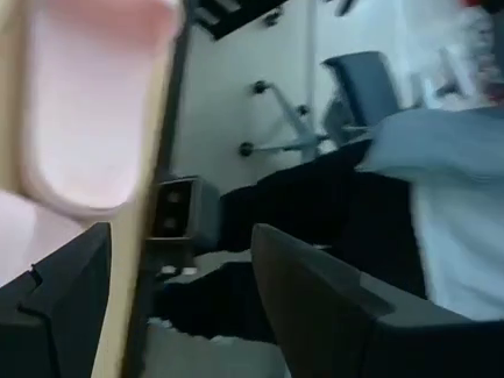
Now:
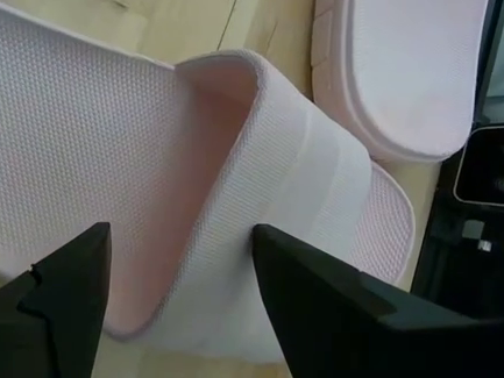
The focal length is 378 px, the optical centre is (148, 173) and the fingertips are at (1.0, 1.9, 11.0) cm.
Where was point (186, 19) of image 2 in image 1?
out of view
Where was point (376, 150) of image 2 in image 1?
[62, 209]
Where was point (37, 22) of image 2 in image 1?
out of view
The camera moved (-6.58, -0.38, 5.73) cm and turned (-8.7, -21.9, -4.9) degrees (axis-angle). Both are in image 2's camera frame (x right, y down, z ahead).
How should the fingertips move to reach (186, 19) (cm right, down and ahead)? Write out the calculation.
Same point in image 1: out of view, so can't triangulate
Depth ≈ 16.6 cm
Right of the camera = (x - centre x) * depth / focal length = (186 - 148) * 16.6 / 378 = 1.7 cm
Down from the camera = (y - centre y) * depth / focal length = (19 - 173) * 16.6 / 378 = -6.8 cm
Offset = (right, down, depth) - fingertips = (1.7, -6.8, 16.6) - (1.0, 1.9, 11.0) = (0.7, -8.7, 5.6) cm
Between the fingers? no
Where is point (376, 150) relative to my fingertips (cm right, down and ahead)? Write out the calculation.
Same point in image 1: (62, 209)
Lens distortion: small
Corrected for the turn = (62, 209) rotated by (8.7, 21.9, 4.9) degrees = (208, 150)
Shift in x = 208 - 376 = -168 px
Pixels from centre = 208 - 148 = 60 px
Depth = (focal length * move right - pixels from centre * move ahead) / shift = (378 * (-6.58) - 60 * 5.73) / (-168) = (-2487.24 - 343.8) / (-168) = -2831.04 / (-168) = 16.9 cm
Right of the camera = (x - centre x) * depth / focal length = (376 - 148) * 16.9 / 378 = 10.2 cm
Down from the camera = (y - centre y) * depth / focal length = (150 - 173) * 16.9 / 378 = -1.0 cm
Offset = (right, down, depth) - fingertips = (10.2, -1.0, 16.9) - (1.0, 1.9, 11.0) = (9.2, -2.9, 5.9) cm
Between the fingers? no
